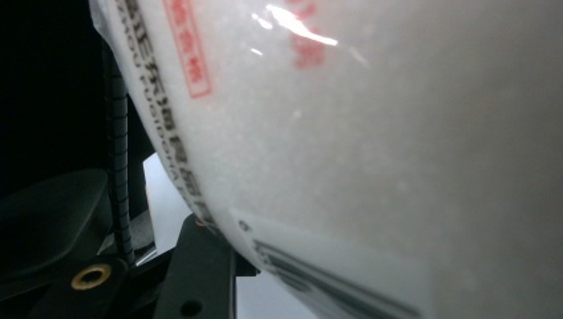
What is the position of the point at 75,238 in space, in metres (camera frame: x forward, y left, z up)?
(0.163, 0.117, -0.045)

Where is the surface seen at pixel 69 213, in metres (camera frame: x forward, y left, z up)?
(0.178, 0.131, -0.033)

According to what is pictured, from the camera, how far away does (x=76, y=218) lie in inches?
6.82

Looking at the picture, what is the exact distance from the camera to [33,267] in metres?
0.147

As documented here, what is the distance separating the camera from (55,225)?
0.171 metres

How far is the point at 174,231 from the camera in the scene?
25.4 centimetres

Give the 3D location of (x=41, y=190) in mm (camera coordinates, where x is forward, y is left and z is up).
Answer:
(202, 169, -22)

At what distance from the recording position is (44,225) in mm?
171

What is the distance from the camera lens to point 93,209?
0.179 metres

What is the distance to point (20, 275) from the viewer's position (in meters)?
0.144

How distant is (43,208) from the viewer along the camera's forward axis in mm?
185

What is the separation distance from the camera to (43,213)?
0.180 m
